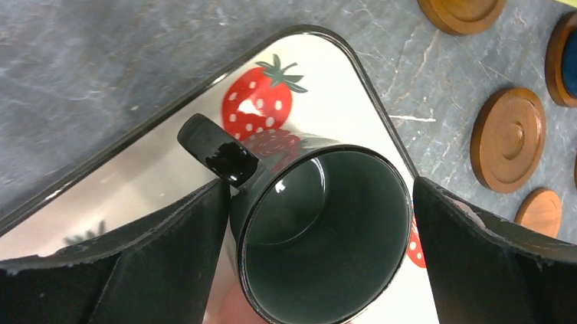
* **the coaster at pixel (509, 131) horizontal side vs hand:** right
* **the strawberry-print tray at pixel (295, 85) side relative to gripper (left/right):** left
* **the coaster at pixel (509, 131) depth from viewpoint:** 13.3 inches
* **the dark green-grey cup distance (gripper tips):** 3.1 inches
* **end effector advance needed to reach the strawberry-print tray:** 3.5 inches
